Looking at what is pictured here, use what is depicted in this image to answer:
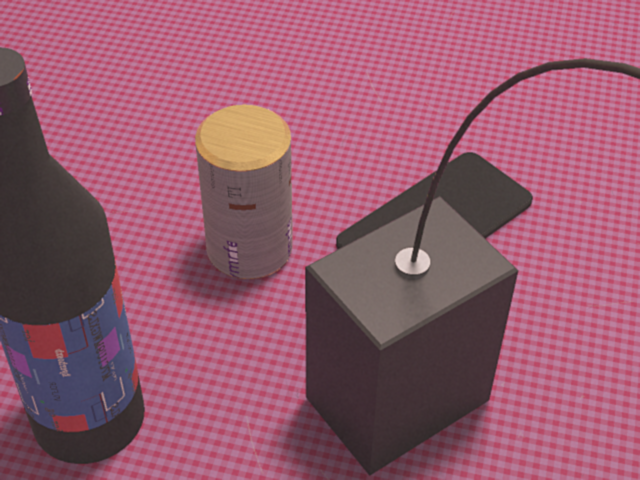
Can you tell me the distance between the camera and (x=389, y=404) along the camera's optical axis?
0.653m

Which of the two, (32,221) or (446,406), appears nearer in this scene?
(32,221)

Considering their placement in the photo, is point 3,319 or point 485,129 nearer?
point 3,319

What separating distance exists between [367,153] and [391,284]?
29.5 centimetres

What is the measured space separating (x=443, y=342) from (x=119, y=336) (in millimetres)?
194

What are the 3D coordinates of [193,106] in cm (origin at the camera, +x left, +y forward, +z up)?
(11.0, 94.7, 11.7)

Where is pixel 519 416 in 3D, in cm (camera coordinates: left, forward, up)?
(-13.6, 73.8, -12.0)

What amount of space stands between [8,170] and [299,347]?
29.5 cm

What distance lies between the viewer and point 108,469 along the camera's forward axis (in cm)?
70.9

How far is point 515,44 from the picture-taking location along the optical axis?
100.8 cm

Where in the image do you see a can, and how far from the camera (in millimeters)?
(246, 190), 741 millimeters

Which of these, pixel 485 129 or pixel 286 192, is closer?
pixel 286 192

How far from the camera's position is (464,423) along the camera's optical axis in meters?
0.734

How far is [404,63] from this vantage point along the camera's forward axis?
0.988m

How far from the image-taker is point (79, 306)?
1.965 feet

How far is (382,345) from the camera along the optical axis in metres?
0.602

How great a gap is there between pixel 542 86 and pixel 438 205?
0.341 meters

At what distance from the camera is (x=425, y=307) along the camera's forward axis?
619 mm
